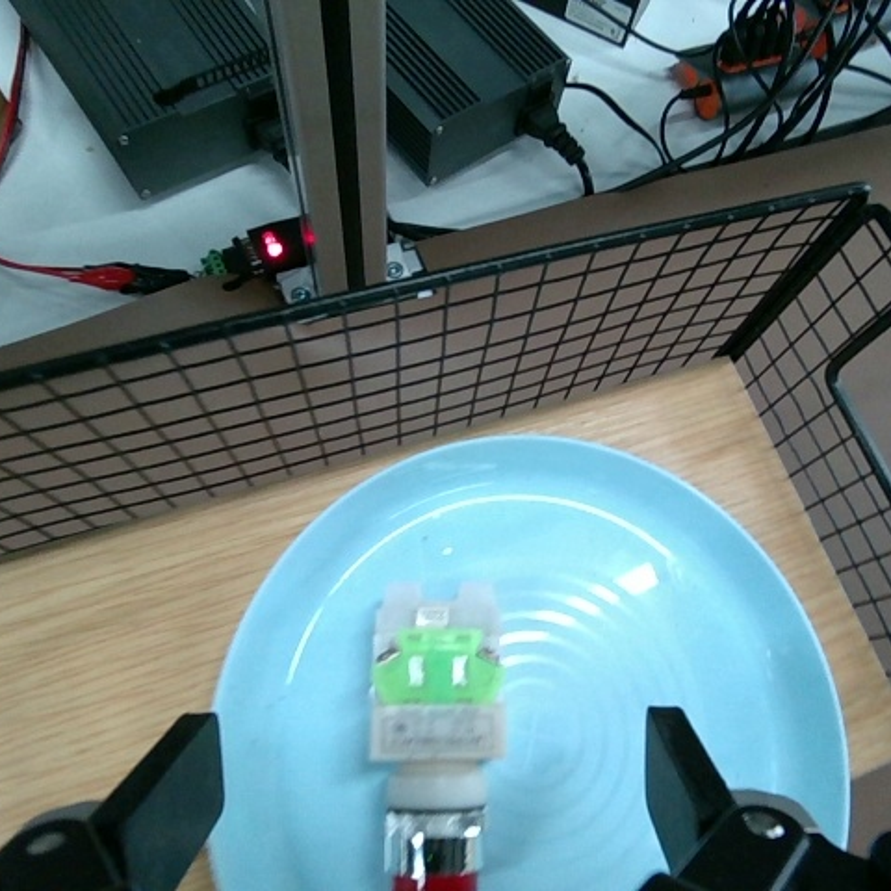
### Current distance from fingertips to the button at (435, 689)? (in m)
0.038 metres

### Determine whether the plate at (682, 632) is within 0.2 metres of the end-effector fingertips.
Yes

